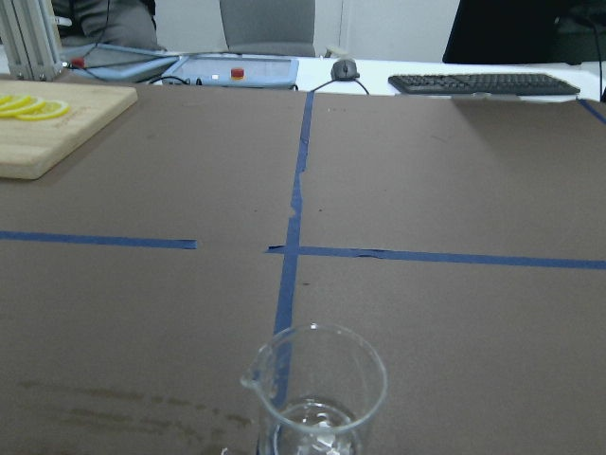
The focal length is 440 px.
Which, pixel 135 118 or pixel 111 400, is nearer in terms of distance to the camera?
pixel 111 400

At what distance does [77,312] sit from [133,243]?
73 mm

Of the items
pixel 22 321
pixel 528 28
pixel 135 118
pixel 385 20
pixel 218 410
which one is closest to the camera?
pixel 218 410

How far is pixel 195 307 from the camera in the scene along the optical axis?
27.0 centimetres

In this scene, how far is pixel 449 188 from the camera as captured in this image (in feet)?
1.363

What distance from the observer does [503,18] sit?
66.0 centimetres

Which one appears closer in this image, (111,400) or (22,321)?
(111,400)

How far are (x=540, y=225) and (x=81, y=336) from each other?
0.350 metres

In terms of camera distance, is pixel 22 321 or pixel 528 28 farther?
pixel 528 28

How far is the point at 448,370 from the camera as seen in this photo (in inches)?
9.36

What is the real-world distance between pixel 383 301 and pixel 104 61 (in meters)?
1.031

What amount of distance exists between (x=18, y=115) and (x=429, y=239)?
44.7 centimetres

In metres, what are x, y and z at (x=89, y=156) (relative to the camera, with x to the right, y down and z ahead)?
(-0.217, -0.070, 0.442)

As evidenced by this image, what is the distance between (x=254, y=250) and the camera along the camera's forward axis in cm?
32.1

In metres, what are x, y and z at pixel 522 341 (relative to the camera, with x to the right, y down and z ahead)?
(0.128, 0.068, 0.257)

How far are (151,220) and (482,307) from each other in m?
0.253

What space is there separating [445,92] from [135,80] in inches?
27.65

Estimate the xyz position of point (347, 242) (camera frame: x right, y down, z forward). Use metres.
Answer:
(0.034, 0.012, 0.335)

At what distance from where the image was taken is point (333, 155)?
1.533 feet

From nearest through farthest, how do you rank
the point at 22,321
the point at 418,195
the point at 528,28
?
the point at 22,321
the point at 418,195
the point at 528,28

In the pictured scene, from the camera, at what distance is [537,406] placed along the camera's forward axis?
221 mm

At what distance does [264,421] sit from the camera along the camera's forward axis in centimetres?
20.8

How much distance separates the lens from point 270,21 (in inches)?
78.46
